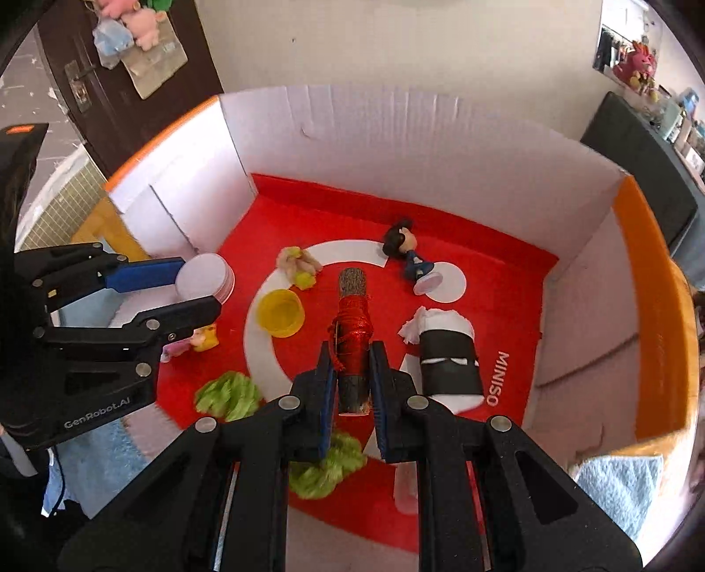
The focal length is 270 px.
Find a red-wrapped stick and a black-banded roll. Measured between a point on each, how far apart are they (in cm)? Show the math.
Red-wrapped stick: at (351, 334), depth ≈ 11.5 cm
Black-banded roll: at (447, 357), depth ≈ 12.1 cm
Difference in the image plane ≈ 4.8 cm
Depth difference = 12.1 - 11.5 = 0.6 cm
Total distance = √(difference in the image plane² + depth difference²) = √(4.8² + 0.6²) = 4.8 cm
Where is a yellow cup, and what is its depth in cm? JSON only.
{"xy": [280, 313], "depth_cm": 16.5}
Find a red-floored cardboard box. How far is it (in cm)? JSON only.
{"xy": [440, 144], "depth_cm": 12.3}
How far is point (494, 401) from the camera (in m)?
0.122
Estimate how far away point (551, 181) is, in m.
0.108
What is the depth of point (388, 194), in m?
0.164
